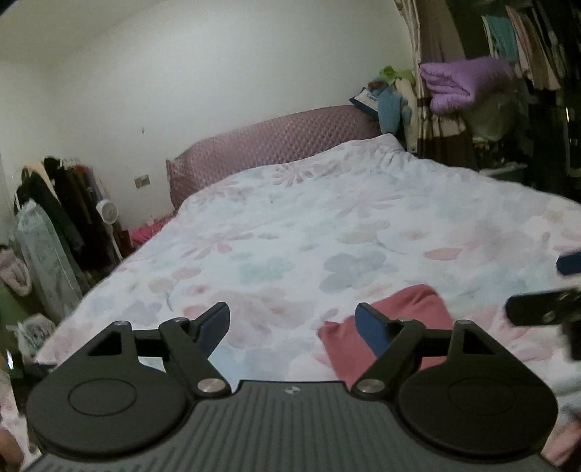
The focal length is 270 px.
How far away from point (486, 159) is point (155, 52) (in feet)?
10.201

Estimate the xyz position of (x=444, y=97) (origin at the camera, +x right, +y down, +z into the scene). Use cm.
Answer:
(104.2, -97.9, 143.0)

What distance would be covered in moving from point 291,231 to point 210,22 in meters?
2.469

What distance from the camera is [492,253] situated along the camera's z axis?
481 mm

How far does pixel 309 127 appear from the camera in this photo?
2.048 metres

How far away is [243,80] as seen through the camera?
7.052 ft

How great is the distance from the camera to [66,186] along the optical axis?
179.1 centimetres

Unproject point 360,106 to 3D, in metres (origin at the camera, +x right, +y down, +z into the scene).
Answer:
(0.578, -1.136, 2.023)

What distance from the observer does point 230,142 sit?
7.063 feet

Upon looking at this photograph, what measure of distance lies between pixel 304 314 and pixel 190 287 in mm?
379

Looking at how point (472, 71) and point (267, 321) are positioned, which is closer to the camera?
point (267, 321)

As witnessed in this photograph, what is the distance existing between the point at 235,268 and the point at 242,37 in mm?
2375

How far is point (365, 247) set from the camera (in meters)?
0.684

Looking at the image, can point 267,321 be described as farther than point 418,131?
No

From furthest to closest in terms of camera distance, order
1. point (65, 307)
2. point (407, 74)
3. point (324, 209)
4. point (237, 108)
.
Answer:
1. point (237, 108)
2. point (407, 74)
3. point (65, 307)
4. point (324, 209)

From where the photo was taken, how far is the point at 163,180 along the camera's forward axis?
2470mm

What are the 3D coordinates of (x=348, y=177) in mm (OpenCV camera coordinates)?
(335, -382, 1535)

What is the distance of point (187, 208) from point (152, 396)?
198.7 centimetres

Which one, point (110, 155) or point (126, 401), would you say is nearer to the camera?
point (126, 401)

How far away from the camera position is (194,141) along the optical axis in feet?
7.691

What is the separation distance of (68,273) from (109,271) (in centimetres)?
64.9

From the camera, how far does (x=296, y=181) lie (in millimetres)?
1749

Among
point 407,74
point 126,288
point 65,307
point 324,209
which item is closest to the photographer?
point 126,288
